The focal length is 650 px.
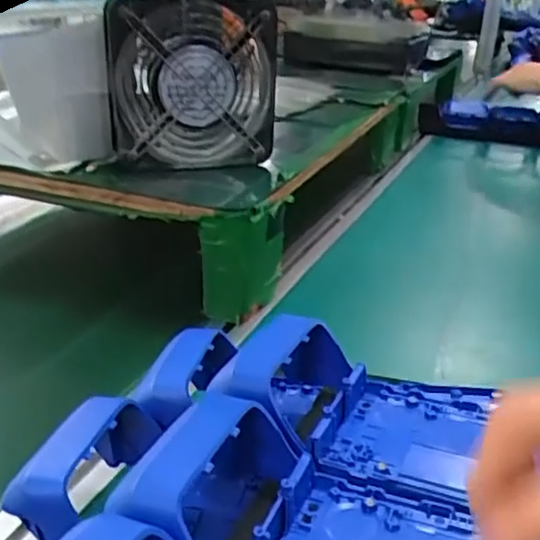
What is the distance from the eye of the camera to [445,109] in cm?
125.9

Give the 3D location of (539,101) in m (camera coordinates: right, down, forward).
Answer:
(0.505, -0.316, 1.213)

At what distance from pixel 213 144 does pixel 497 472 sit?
46.0 cm

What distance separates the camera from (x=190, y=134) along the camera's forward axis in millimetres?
599

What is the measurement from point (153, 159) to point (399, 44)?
34.27 inches

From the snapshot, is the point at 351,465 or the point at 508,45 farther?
the point at 508,45

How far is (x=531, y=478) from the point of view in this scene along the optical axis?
200 millimetres

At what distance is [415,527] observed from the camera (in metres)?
0.284

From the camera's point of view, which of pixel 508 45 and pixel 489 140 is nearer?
pixel 489 140

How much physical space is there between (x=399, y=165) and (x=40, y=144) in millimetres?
607

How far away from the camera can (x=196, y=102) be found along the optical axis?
1.925 feet

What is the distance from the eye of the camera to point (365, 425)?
0.351 metres

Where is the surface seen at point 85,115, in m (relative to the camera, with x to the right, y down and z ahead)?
(-0.172, -0.144, 0.607)

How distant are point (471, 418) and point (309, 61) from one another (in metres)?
1.063

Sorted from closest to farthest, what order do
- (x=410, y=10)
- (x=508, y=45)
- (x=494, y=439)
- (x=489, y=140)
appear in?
1. (x=494, y=439)
2. (x=489, y=140)
3. (x=410, y=10)
4. (x=508, y=45)

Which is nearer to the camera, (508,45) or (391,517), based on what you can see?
(391,517)

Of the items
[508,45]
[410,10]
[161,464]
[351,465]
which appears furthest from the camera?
[508,45]

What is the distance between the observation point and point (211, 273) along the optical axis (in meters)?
0.552

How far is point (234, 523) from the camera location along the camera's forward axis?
1.054ft

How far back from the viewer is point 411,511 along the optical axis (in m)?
0.290

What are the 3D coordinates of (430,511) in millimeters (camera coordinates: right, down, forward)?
(72, 109, 289)

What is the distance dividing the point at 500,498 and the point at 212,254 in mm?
367

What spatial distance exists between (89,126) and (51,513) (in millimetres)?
407
